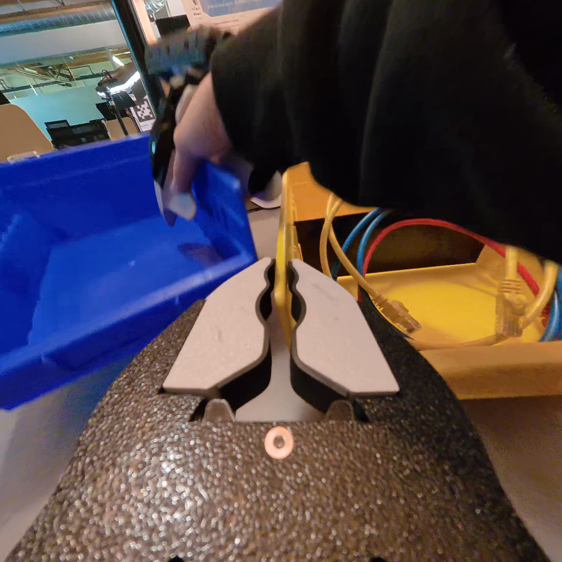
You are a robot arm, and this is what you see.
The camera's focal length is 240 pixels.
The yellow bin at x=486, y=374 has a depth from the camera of 113 mm.
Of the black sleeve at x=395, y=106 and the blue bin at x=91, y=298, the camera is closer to the black sleeve.
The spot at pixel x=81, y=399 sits 205 mm from the camera.
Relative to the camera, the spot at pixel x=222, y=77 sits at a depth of 126 mm.
